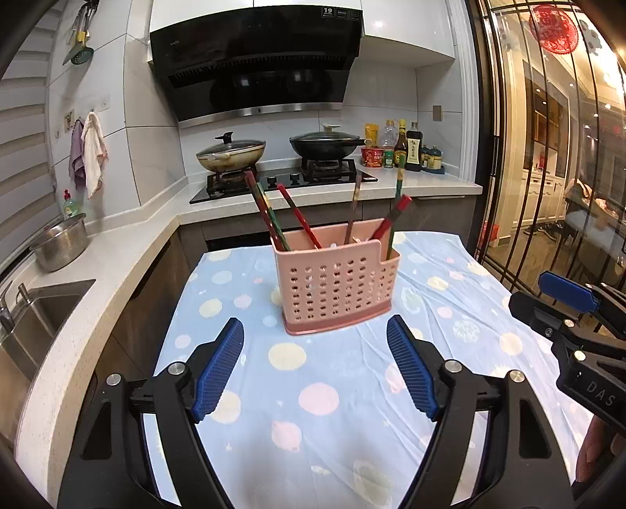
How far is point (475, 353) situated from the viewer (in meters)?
0.286

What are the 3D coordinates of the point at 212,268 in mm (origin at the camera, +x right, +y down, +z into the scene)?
(-236, 33, 526)

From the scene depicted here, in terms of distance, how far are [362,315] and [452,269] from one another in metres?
0.269

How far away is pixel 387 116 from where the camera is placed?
1.253 m

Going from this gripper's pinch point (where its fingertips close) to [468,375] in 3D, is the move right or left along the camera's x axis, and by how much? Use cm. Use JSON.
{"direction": "right", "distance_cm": 5.4}

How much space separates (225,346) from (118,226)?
93.6 cm

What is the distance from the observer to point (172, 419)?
0.157 feet

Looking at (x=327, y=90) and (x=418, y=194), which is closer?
(x=418, y=194)

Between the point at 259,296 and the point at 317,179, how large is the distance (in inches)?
26.89

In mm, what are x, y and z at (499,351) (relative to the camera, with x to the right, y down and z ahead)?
(299, 156, 278)

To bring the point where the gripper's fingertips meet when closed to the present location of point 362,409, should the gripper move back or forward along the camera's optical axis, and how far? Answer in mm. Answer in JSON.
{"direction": "forward", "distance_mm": 113}

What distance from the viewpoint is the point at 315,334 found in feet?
1.175

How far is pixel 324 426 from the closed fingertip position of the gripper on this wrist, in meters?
0.191

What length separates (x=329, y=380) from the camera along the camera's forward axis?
11.16 inches

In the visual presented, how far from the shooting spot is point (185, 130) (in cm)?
106.9

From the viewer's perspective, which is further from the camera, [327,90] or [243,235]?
[327,90]

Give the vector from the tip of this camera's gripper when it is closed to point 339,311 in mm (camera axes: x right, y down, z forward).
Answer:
(38, 50, 223)

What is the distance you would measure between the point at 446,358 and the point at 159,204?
1.049 m

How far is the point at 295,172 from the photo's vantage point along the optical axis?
3.724 ft

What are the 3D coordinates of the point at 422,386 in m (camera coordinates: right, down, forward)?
(0.039, 0.047, 0.070)

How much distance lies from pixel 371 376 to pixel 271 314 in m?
0.195

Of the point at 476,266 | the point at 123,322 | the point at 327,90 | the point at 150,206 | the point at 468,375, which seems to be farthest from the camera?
the point at 327,90

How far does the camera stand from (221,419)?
0.750 feet

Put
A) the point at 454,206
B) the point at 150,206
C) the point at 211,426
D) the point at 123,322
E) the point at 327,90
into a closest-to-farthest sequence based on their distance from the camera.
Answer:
the point at 211,426
the point at 123,322
the point at 150,206
the point at 454,206
the point at 327,90

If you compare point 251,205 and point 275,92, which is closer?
point 251,205

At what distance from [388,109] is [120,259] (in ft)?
4.973

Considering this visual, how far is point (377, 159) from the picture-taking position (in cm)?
120.3
